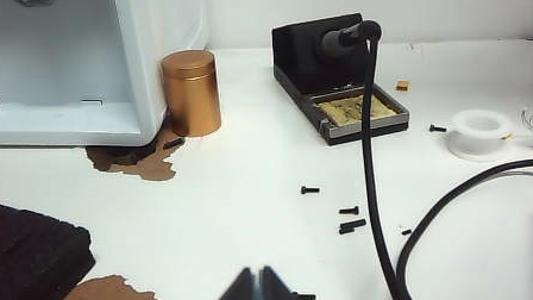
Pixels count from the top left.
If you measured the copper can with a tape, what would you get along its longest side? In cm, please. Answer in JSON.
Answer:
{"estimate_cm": 7.3}
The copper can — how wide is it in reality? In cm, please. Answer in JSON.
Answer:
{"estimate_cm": 4.4}
